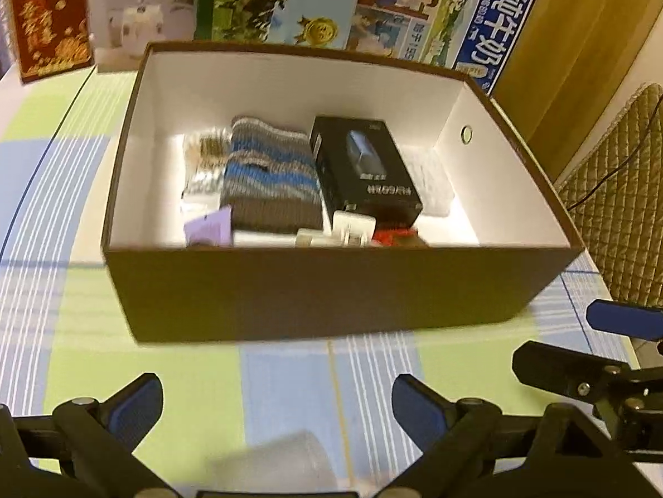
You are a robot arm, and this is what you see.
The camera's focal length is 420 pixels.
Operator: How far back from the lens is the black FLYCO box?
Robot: That's 37.0 centimeters.
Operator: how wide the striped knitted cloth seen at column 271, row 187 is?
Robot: roughly 8.9 centimeters
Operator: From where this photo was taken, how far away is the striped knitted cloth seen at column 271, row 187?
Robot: I'd say 36.4 centimeters.
